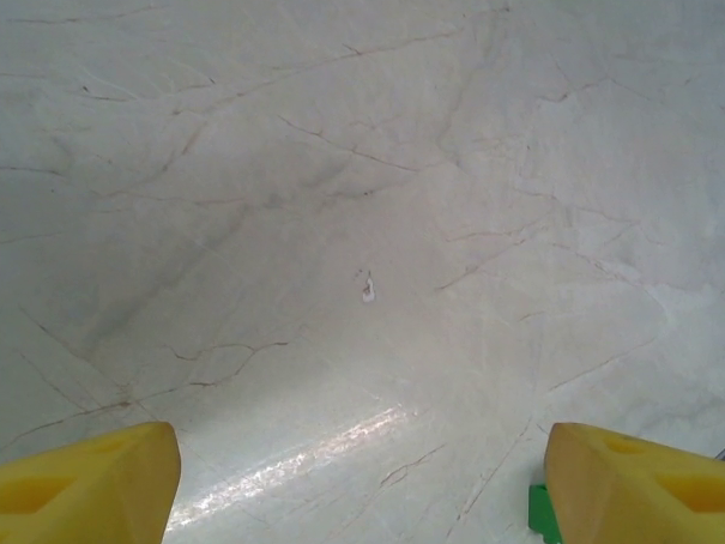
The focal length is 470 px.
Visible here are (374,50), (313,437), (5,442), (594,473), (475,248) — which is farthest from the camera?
(475,248)

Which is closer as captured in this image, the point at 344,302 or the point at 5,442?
the point at 5,442

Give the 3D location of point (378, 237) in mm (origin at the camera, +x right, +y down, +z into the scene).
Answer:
(6, -13, 182)

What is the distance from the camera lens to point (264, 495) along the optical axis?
0.152 meters

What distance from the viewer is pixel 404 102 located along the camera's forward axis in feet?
0.632

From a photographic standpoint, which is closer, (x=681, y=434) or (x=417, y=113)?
(x=417, y=113)

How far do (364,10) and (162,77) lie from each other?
87 mm

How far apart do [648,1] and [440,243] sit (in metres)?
0.243

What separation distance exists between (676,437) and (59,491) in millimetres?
325

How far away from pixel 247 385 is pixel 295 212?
0.060 meters

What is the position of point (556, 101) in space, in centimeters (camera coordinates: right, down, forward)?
(10.1, -8.9, 24.4)

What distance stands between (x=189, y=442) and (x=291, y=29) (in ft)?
0.474

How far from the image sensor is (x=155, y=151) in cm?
14.2

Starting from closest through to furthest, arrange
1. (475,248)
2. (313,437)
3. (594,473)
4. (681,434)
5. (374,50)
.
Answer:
(594,473) → (313,437) → (374,50) → (475,248) → (681,434)

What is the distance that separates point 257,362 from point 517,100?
17.5 cm

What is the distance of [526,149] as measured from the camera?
22.9 cm

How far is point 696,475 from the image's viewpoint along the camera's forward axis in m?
0.070

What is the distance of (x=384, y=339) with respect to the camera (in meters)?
0.180

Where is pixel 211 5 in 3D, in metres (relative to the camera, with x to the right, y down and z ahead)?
(-0.050, -0.088, 0.154)

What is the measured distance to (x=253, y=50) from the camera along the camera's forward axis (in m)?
0.160

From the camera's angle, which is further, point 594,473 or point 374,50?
point 374,50

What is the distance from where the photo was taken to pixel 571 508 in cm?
8.4

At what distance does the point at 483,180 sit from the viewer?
0.698ft
